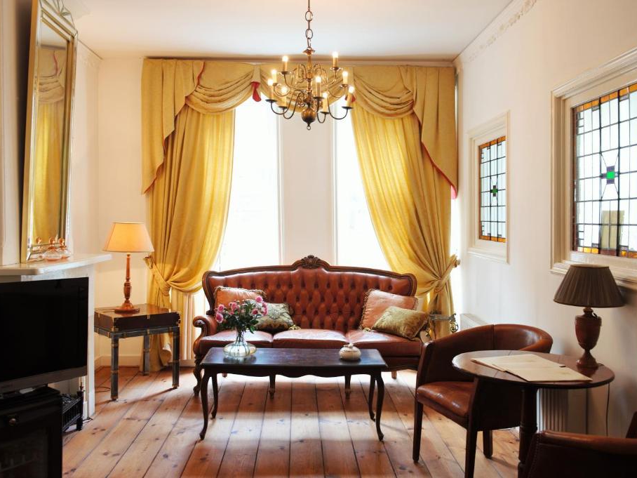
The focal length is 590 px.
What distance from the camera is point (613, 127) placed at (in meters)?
3.21

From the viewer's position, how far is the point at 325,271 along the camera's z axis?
581 centimetres

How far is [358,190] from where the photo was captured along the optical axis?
242 inches

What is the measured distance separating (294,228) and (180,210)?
116 cm

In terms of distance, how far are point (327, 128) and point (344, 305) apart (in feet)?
6.02

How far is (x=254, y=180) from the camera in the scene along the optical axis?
20.0 feet

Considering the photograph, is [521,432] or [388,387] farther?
[388,387]

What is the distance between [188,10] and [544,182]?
2967mm

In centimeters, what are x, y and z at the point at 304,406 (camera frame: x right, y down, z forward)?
(-11, 133, 469)

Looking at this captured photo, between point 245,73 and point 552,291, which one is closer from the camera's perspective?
point 552,291

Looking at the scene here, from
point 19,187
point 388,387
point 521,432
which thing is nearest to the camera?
point 521,432

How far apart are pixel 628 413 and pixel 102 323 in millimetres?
4001

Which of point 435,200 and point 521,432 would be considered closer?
point 521,432

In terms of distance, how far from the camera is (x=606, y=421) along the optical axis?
3.14 metres

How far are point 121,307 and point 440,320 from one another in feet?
9.92

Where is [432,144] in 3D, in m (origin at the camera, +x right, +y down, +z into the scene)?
(1.15, -0.95, 5.90)

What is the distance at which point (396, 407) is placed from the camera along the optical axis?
4661 millimetres

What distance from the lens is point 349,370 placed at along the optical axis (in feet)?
12.9

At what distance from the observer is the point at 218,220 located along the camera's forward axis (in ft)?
19.4

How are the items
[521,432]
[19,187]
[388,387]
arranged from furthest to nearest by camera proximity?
[388,387], [19,187], [521,432]

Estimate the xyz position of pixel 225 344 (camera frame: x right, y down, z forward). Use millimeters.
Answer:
(-772, 880, 4890)

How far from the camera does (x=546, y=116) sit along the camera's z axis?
12.7ft

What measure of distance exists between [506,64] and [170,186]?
131 inches
